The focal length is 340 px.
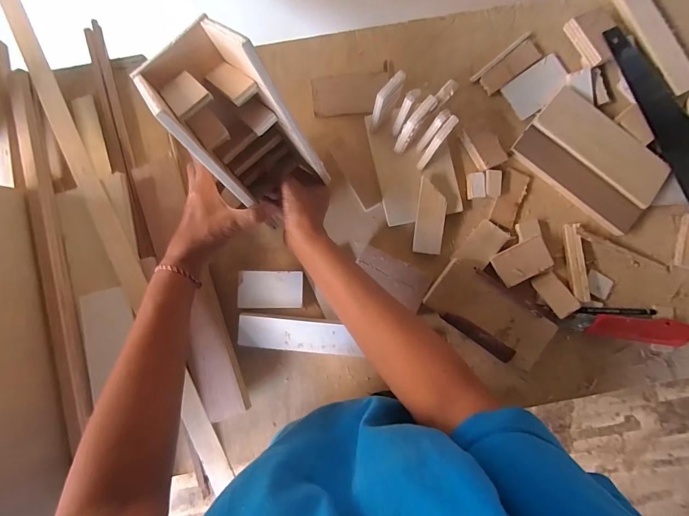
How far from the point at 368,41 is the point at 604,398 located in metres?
1.454

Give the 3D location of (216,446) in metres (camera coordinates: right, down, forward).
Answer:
(-0.139, 0.204, 0.374)

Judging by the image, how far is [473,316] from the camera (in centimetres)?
41.9

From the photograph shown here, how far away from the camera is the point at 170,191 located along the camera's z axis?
0.435m

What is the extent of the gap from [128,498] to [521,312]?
0.416m

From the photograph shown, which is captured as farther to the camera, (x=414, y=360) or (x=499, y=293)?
(x=499, y=293)

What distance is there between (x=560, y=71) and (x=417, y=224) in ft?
0.947

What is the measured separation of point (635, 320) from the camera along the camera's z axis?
418 mm

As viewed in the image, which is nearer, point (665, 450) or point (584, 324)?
point (584, 324)

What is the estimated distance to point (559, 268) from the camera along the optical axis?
17.68 inches

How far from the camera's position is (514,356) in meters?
0.422

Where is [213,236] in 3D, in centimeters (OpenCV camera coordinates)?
(-13.2, -2.2, 34.7)

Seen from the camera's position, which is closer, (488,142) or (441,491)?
(441,491)

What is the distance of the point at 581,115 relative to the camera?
437mm

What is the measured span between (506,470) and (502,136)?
39.9 cm

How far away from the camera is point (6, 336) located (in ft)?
1.261

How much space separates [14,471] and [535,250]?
0.622m

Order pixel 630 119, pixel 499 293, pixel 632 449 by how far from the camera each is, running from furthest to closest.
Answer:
1. pixel 632 449
2. pixel 630 119
3. pixel 499 293

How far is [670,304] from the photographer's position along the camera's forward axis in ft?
1.473

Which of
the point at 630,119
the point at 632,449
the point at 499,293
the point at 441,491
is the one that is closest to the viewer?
the point at 441,491

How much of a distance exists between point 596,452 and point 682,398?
0.397m

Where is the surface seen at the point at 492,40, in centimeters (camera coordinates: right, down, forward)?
(20.3, -29.8, 47.3)

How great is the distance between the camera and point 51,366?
40.7 cm
